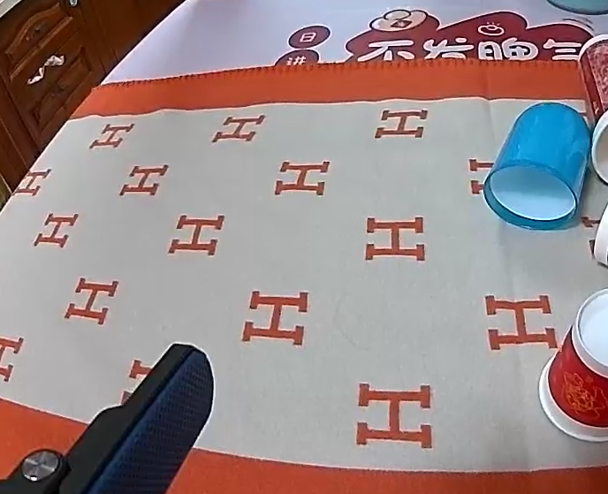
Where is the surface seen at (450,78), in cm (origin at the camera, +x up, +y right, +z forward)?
(19.2, 16.2, 57.9)

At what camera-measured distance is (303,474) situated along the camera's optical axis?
12.95 inches

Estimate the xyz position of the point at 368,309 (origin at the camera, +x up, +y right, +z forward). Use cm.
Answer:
(-4.7, 4.7, 40.3)

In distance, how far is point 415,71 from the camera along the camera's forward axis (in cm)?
60.5

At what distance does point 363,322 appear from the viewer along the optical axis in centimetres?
39.6

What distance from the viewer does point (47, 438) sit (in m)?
0.38

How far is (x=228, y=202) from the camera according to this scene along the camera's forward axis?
0.52 m

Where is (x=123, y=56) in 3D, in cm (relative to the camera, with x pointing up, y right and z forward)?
(70.5, -73.2, 194.6)

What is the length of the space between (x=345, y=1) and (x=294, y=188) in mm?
430

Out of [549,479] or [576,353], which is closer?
[576,353]

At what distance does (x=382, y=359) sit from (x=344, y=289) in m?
0.07

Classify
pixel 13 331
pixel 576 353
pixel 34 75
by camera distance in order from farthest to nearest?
pixel 34 75 → pixel 13 331 → pixel 576 353

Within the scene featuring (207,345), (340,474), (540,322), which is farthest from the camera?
(207,345)

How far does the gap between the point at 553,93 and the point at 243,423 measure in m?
0.45

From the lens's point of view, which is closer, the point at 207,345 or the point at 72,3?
the point at 207,345

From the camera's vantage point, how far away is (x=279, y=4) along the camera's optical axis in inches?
32.37

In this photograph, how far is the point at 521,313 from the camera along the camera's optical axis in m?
0.37

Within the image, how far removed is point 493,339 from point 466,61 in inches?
14.91

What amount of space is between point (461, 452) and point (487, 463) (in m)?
0.02

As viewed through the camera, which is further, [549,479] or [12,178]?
[12,178]

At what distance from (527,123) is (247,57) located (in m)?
0.43

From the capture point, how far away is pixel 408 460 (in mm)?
319

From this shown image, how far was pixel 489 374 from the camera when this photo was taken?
1.127 feet
